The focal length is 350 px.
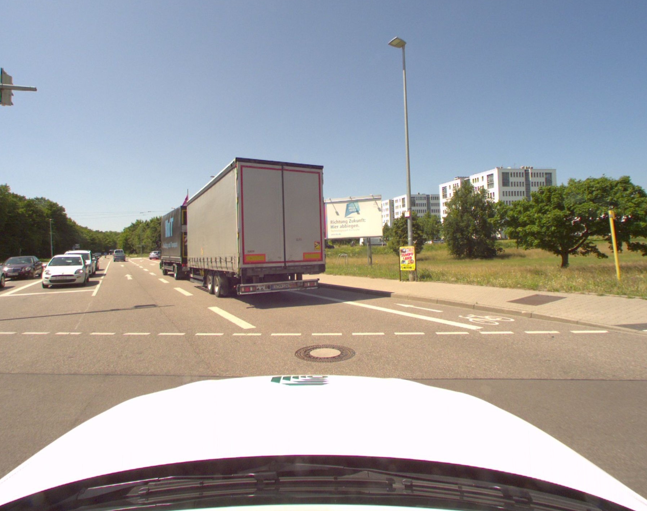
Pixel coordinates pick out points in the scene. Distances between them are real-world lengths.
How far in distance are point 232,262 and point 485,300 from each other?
20.4 ft

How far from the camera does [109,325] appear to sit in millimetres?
6997

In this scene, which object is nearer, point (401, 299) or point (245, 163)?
point (245, 163)

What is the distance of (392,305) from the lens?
28.8 feet

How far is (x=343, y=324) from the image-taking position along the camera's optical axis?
6.81 metres

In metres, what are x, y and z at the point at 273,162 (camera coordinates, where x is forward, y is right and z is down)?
(8.66, -1.30, -2.33)

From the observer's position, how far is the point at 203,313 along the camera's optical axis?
834cm

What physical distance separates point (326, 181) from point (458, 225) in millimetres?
54948

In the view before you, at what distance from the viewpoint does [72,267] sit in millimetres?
15117

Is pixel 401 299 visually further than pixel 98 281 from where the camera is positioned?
No

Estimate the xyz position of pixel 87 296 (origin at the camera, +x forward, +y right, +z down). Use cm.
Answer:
(1182, -844, 146)

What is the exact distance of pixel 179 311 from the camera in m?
8.49

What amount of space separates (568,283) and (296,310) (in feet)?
22.9

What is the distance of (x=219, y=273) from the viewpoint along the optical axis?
11131mm

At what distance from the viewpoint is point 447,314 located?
762cm

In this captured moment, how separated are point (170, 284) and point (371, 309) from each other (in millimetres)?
11576

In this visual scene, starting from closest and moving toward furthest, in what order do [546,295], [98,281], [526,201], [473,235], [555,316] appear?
[555,316] < [546,295] < [98,281] < [526,201] < [473,235]

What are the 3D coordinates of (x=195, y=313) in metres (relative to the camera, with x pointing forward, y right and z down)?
(8.34, -3.17, 1.39)

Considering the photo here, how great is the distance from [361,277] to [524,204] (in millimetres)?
18428

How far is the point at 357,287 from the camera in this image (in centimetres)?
1213

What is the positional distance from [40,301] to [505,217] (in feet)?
102

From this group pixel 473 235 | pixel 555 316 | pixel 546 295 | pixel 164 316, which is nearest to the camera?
pixel 555 316
